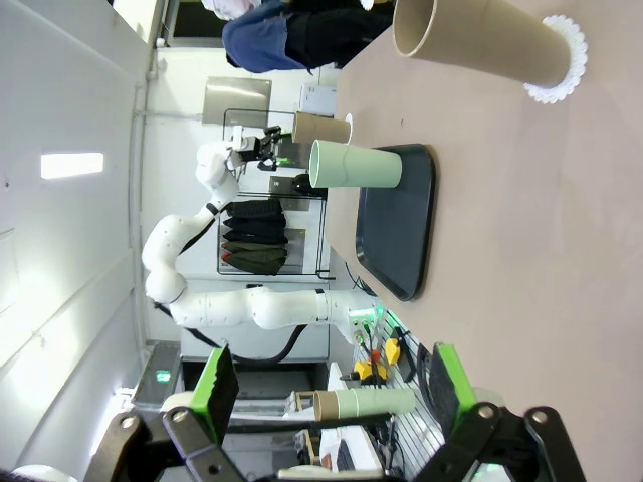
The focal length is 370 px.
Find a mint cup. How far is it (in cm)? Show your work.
Location: (338, 165)
Endpoints: (355, 146), (355, 186)
Span in the image = 186 − 146 = 40 px
True span ≈ 7.1 cm
Depth = focal length × true span ÷ span in the image = 370 × 7.1 ÷ 40 = 65.7 cm
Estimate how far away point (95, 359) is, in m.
2.70
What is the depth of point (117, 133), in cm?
292.5
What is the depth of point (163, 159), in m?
3.70
